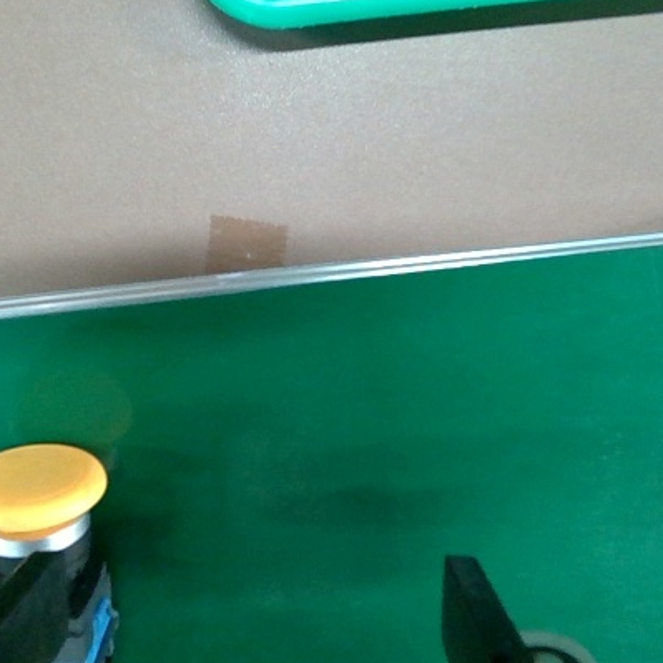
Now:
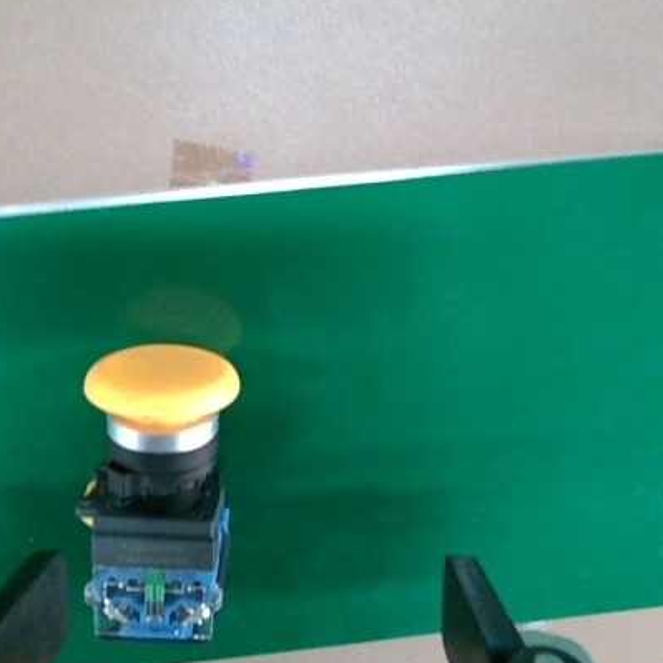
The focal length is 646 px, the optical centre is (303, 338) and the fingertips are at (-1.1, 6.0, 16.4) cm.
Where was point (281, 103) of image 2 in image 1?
[313, 179]
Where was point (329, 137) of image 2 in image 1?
[360, 209]
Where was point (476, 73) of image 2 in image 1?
[501, 147]
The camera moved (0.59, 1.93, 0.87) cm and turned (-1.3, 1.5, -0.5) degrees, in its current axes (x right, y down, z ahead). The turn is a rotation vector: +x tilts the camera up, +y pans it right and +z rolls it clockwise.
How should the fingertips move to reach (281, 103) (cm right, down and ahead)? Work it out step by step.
Same point in image 1: (313, 179)
Lens distortion: small
Corrected for the turn = (313, 179) rotated by (1.3, -1.5, 0.5) degrees = (298, 163)
Shift in y = 163 - 103 = 60 px
Pixels from centre = 163 - 338 = -175 px
Depth = (focal length * move down - pixels from centre * move ahead) / shift = (646 * 1.93 - (-175) * 0.87) / 60 = (1246.78 - (-152.25)) / 60 = 1399.03 / 60 = 23.3 cm
Right of the camera = (x - centre x) * depth / focal length = (281 - 303) * 23.3 / 646 = -0.8 cm
Down from the camera = (y - centre y) * depth / focal length = (103 - 338) * 23.3 / 646 = -8.5 cm
From the fingertips = (right, down, depth) - fingertips = (-0.8, -8.5, 23.3) - (-1.1, 6.0, 16.4) = (0.3, -14.5, 6.9) cm
Between the fingers? no
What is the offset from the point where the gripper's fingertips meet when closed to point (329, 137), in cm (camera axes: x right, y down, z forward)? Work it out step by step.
Same point in image 1: (360, 209)
Lens distortion: small
Corrected for the turn = (360, 209) rotated by (1.3, -1.5, 0.5) degrees = (344, 194)
Shift in y = 194 - 137 = 57 px
Pixels from centre = 194 - 338 = -144 px
Depth = (focal length * move down - pixels from centre * move ahead) / shift = (646 * 1.93 - (-144) * 0.87) / 57 = (1246.78 - (-125.28)) / 57 = 1372.06 / 57 = 24.1 cm
Right of the camera = (x - centre x) * depth / focal length = (329 - 303) * 24.1 / 646 = 1.0 cm
Down from the camera = (y - centre y) * depth / focal length = (137 - 338) * 24.1 / 646 = -7.5 cm
From the fingertips = (right, down, depth) - fingertips = (1.0, -7.5, 24.1) - (-1.1, 6.0, 16.4) = (2.1, -13.5, 7.7) cm
Between the fingers? no
